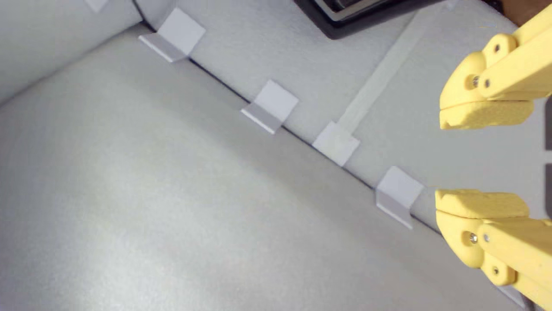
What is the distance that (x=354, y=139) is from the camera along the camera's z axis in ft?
1.75

